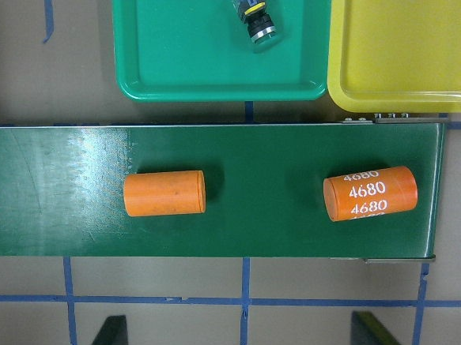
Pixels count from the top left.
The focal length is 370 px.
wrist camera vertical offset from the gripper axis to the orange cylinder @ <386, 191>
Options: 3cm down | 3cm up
3cm up

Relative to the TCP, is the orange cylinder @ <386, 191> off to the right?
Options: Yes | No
Yes

